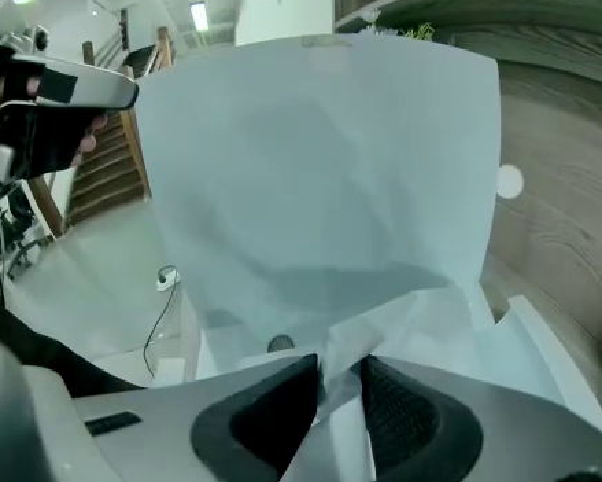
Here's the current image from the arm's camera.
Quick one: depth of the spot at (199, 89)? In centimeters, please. I'd estimate 12.9 cm.
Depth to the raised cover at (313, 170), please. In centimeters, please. Close to 15.0 cm.
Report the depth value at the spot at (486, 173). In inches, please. The camera is 5.5 in from the spot at (486, 173).
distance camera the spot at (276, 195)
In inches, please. 6.2 in from the camera.
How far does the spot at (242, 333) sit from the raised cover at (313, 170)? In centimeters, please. My estimate is 16.5 cm.
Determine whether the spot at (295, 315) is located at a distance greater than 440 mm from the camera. no
